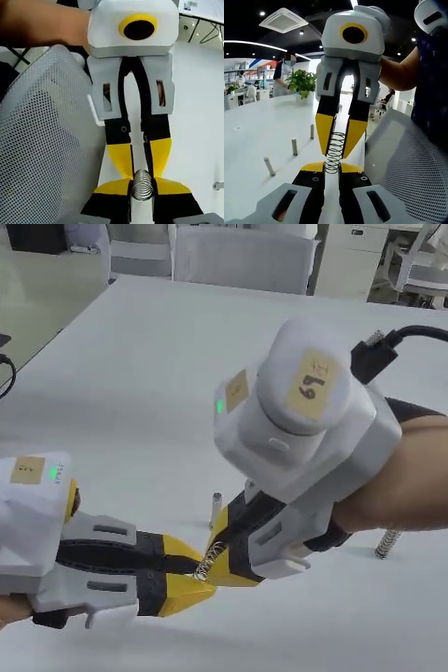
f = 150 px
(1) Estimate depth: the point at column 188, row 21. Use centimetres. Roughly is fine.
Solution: 182 cm
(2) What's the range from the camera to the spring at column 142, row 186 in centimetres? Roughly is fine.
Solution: 11 cm
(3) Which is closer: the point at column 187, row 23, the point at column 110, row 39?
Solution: the point at column 110, row 39
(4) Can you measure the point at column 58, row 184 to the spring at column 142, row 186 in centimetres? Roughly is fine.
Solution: 17 cm
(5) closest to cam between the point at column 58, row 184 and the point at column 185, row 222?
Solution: the point at column 185, row 222
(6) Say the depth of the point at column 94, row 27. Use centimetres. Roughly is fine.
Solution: 10 cm
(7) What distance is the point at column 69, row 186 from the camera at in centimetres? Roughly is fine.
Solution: 23 cm
